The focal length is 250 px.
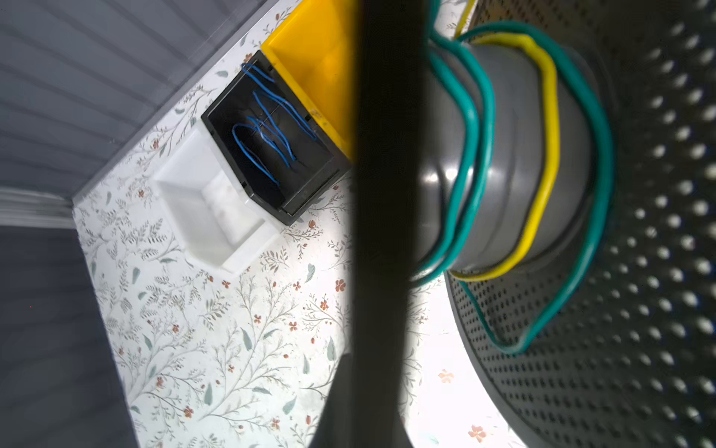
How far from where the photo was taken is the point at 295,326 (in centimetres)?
36.8

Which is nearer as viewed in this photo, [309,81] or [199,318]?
[309,81]

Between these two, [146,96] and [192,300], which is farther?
[146,96]

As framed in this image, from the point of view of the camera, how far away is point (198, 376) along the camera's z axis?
0.410 metres

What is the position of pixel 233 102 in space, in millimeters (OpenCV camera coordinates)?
(-172, -158, 347)

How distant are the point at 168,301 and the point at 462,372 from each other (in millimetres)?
480

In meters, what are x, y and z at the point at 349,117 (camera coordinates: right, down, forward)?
(-0.012, -0.145, 0.364)

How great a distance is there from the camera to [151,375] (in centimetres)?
43.9

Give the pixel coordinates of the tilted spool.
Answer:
(515, 155)

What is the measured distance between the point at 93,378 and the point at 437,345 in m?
0.626

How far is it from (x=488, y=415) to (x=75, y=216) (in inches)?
32.22

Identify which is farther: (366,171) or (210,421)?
(210,421)

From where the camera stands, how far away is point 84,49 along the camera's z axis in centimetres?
38.3

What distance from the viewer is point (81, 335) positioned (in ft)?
1.590

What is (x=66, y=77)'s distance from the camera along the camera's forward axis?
1.307 ft

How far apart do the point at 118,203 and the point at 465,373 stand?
66.9 centimetres

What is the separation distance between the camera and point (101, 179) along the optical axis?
1.755 ft

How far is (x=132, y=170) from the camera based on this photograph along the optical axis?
1.617 feet
